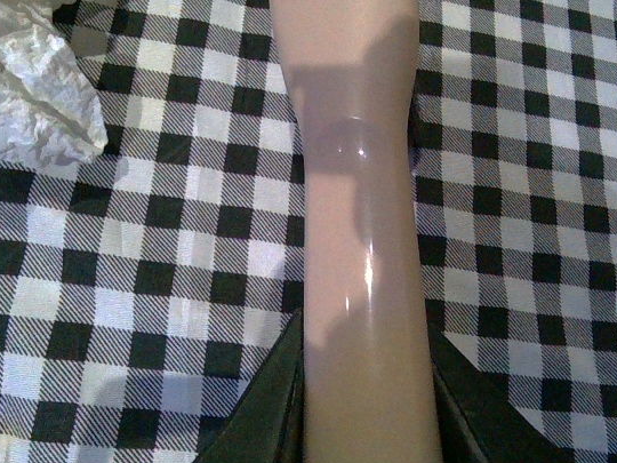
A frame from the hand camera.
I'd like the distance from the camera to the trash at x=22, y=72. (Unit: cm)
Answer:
11.3 cm
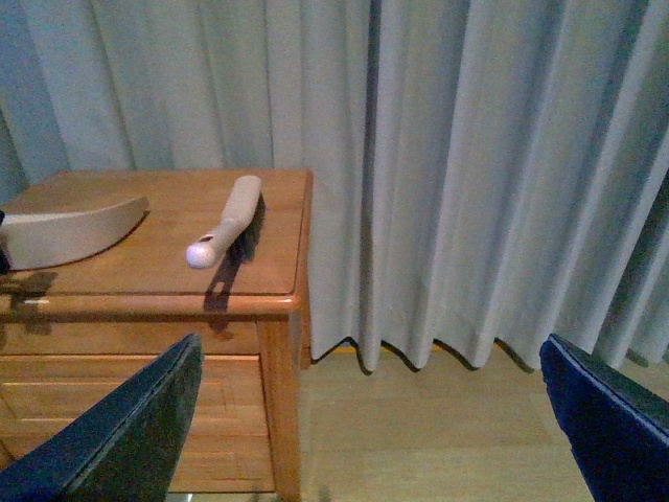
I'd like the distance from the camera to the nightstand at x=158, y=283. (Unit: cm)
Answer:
47.2 cm
